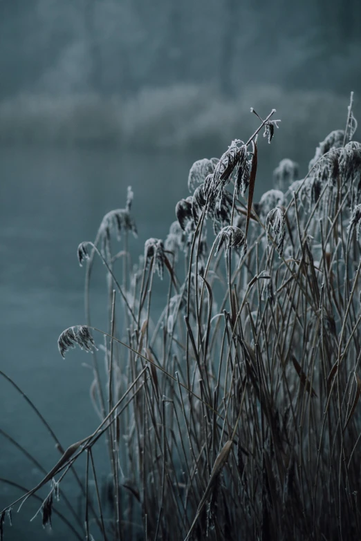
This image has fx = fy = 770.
Along the camera's viewing axis, the frozen plant tuft at (x=276, y=227) is 197 cm out.
The estimated depth of the curved blade of grass at (x=354, y=401) from the camera is 211 cm.
The estimated depth of the dry reed blade at (x=252, y=186) from the camera is 193 cm.
The depth of the spot at pixel (x=268, y=416) exceeds that of the spot at pixel (x=216, y=179) by 42 cm.
The spot at pixel (x=357, y=171) has a depth from the camera of 212 cm.
The photo places the spot at pixel (x=341, y=153) at a depth of 209 cm.
